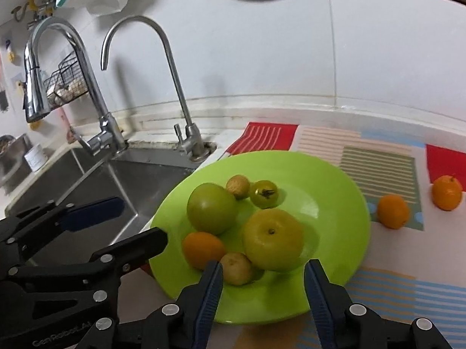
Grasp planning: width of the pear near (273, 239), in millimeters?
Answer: 46mm
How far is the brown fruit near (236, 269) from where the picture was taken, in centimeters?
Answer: 17.3cm
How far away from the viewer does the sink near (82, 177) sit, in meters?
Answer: 0.450m
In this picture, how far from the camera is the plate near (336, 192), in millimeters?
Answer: 236mm
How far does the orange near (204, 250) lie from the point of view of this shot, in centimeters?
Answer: 18.8cm
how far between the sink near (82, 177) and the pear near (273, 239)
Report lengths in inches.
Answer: 21.5in
